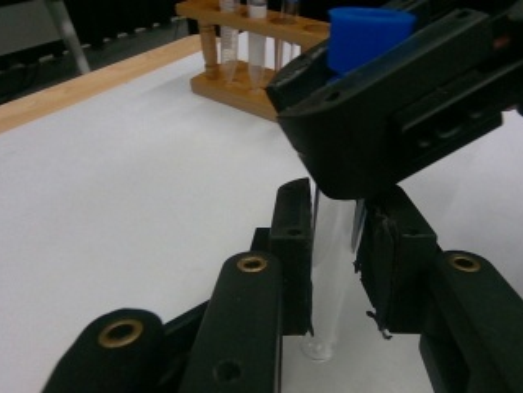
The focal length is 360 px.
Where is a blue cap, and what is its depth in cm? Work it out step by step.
Pixel: (368, 28)
Opposite edges: (329, 40), (398, 42)
Span in the image = sqrt((398 - 329)^2 + (42 - 40)^2) = 69 px
Real span ≈ 1.4 cm
Distance from the camera = focal length * real span / span in the image = 360 * 1.4 / 69 = 7.3 cm
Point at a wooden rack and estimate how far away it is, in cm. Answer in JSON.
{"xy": [303, 31], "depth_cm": 27.4}
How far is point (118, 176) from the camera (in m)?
0.273
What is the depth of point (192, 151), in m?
0.298
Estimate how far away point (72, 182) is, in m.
0.266
